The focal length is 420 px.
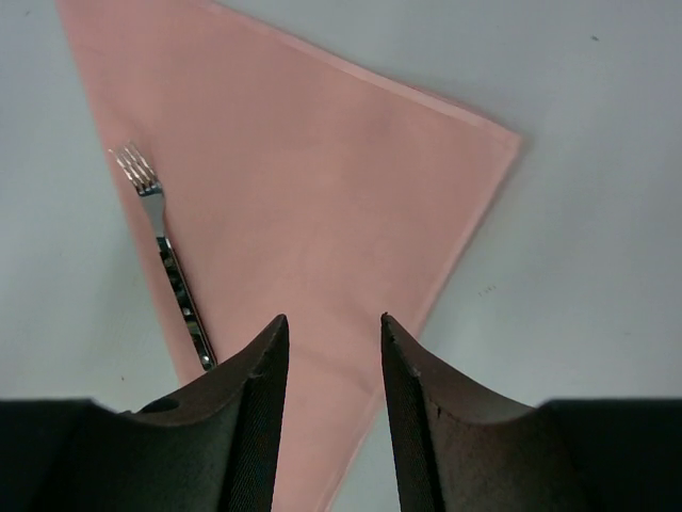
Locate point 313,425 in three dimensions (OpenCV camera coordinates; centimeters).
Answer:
(-2.2, 14.7, 36.5)

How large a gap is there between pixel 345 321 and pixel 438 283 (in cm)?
8.3

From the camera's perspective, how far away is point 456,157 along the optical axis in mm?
323

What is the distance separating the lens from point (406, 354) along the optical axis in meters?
0.101

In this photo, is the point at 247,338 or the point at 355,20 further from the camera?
the point at 247,338

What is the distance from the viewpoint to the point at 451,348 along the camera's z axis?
1.107 feet

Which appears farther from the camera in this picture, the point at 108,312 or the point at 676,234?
the point at 108,312

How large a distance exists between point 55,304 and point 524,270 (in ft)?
1.417

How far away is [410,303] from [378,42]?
0.689 ft

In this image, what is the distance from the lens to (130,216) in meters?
0.381

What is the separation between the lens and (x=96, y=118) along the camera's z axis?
38.0 cm

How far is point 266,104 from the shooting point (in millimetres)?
349

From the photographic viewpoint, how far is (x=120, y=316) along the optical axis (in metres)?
0.392

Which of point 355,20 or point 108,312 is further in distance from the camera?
point 108,312

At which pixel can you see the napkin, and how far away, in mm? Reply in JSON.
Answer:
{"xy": [309, 160], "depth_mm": 346}

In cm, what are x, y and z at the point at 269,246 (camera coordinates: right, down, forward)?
(-6.0, -0.9, 35.9)

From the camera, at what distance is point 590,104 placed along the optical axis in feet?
0.997

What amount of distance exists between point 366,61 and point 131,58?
0.211 meters
